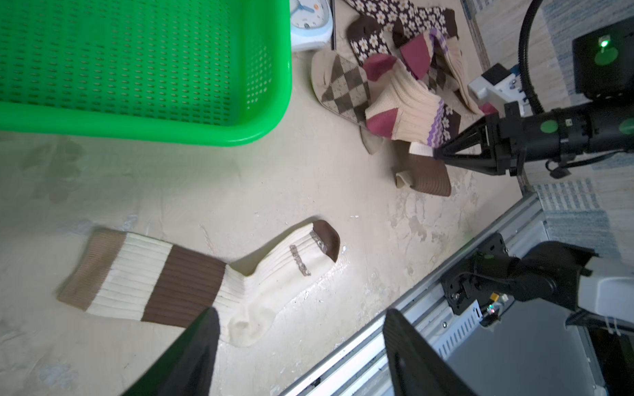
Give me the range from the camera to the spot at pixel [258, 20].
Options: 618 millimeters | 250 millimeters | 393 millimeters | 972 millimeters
250 millimeters
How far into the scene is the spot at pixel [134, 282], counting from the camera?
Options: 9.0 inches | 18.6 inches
9.0 inches
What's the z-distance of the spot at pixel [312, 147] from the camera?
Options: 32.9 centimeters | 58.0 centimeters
32.9 centimeters
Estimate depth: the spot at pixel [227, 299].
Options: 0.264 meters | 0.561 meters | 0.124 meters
0.264 meters
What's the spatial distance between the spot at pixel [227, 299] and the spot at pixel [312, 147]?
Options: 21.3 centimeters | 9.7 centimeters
21.3 centimeters
